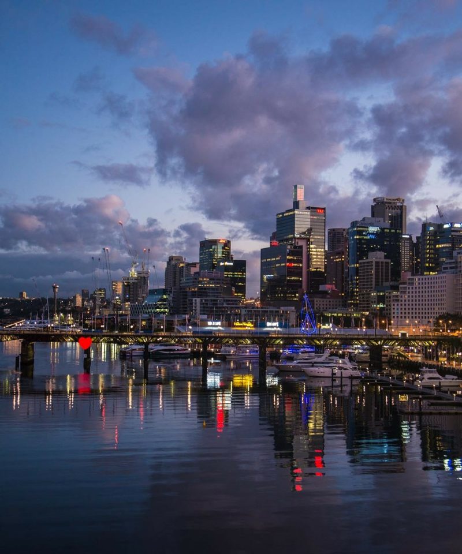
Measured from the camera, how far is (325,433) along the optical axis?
58719 millimetres

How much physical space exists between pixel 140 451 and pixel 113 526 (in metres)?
16.8

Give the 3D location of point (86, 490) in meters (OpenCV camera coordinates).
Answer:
(-8.71, 12.89, 38.12)

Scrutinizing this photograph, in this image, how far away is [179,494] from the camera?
37.4 m

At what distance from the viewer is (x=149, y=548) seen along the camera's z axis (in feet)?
96.4

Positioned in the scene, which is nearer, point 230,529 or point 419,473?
point 230,529

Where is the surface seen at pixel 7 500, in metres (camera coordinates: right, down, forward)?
(-12.84, 12.84, 36.28)

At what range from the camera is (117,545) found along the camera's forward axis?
29781 mm

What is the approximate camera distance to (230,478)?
41.3 m

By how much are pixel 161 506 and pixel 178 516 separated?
1879mm

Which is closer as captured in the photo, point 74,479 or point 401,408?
point 74,479

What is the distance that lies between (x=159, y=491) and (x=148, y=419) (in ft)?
90.4

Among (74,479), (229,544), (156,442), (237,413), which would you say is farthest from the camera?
(237,413)

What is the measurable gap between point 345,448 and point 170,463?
1482 centimetres

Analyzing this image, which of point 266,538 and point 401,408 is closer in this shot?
point 266,538

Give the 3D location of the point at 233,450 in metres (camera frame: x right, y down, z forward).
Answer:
(0.21, 13.75, 49.81)

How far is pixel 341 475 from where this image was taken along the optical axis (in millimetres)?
41938

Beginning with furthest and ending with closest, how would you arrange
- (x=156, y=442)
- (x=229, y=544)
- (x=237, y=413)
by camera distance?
(x=237, y=413), (x=156, y=442), (x=229, y=544)

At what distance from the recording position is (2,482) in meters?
40.1

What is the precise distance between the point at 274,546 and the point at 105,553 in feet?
25.6

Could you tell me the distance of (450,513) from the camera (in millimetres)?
34406

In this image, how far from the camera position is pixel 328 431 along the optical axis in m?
60.1

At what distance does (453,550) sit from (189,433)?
3133 centimetres
